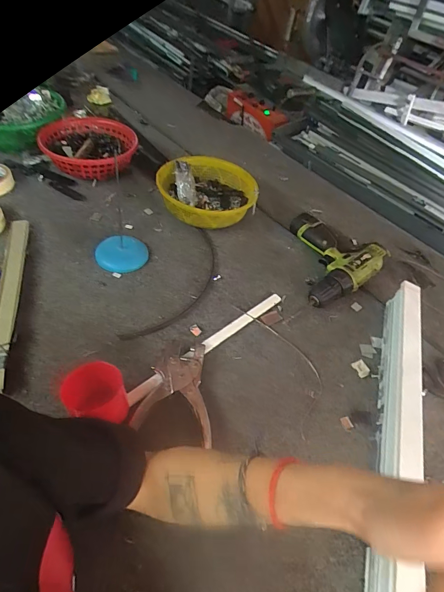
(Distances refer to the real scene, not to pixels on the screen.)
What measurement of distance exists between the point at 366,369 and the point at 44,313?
0.47 meters

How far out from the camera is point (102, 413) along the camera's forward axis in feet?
1.21

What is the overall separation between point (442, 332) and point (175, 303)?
463 mm

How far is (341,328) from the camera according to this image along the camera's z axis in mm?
571

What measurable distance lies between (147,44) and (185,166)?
1643mm

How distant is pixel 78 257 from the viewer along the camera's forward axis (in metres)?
0.57

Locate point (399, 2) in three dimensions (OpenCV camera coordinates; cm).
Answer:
(73.1, -120.6, 145.1)

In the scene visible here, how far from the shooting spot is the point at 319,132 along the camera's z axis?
1705 millimetres

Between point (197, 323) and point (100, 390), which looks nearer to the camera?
point (100, 390)

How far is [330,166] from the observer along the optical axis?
1.59 metres

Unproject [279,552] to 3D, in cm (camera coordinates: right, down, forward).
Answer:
(5.8, 25.9, 35.7)

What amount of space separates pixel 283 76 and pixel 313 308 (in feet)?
6.03

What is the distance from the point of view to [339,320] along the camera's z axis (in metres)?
0.58

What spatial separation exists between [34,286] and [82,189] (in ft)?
0.80

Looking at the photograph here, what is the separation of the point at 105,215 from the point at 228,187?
0.26 m

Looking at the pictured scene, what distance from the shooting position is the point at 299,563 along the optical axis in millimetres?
355

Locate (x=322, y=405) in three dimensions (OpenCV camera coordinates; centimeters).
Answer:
(13.6, 14.8, 47.8)

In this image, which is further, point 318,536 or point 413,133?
point 413,133

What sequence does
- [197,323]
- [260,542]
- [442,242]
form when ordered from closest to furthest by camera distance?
[260,542] < [197,323] < [442,242]

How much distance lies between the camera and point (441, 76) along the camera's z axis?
1662mm

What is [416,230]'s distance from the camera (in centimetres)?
135.9

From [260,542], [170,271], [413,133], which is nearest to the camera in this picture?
[260,542]
